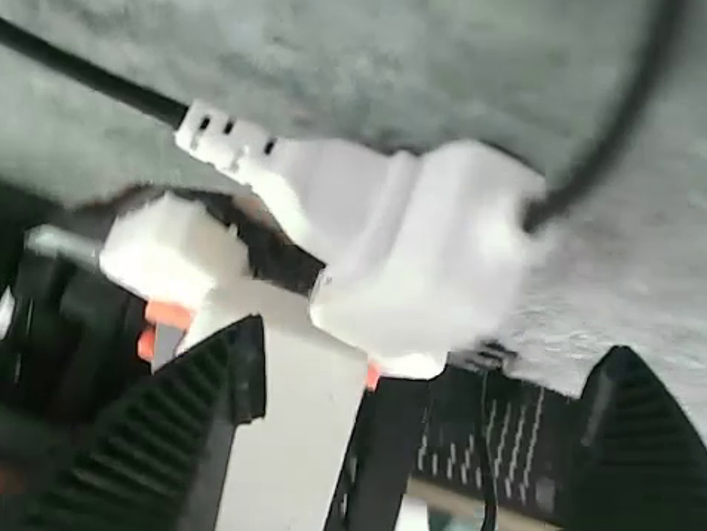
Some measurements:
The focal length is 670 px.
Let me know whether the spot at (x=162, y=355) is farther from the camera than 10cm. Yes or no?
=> Yes
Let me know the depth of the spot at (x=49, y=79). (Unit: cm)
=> 12.6cm
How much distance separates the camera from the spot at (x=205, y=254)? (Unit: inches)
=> 7.0in
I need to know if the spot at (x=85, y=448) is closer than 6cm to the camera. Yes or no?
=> No
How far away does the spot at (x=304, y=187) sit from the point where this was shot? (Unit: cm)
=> 11.9cm
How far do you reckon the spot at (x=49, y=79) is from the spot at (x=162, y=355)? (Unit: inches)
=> 5.0in
